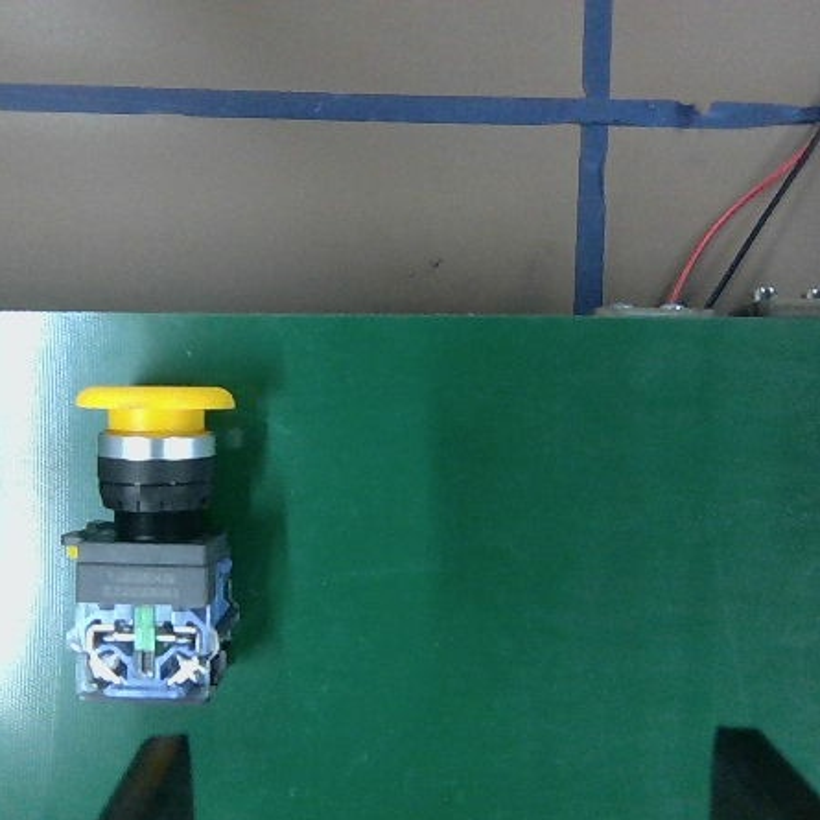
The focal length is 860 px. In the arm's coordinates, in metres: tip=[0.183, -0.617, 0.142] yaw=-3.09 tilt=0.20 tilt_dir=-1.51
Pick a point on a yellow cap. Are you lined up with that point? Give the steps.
Yellow cap: at (140, 410)
Where the gripper would land: (430, 681)
Offset right in the image ~ -0.073 m
Offset up in the image ~ 0.074 m
Image right, in the arm's axes = (cos(yaw), sin(yaw)) = (cos(-3.09), sin(-3.09)) = (-0.999, -0.052)
Image up, in the arm's axes = (-sin(yaw), cos(yaw)) = (0.052, -0.999)
Move = offset right * image right + offset up * image up = -0.073 * (-0.999, -0.052) + 0.074 * (0.052, -0.999) = (0.077, -0.070) m
Target = tip + move = (0.183, -0.617) + (0.077, -0.070) = (0.260, -0.687) m
Length of the move = sqrt(0.077**2 + (-0.070)**2) = 0.104 m
Lined up (within 0.02 m)? 0.104 >= 0.02, so no
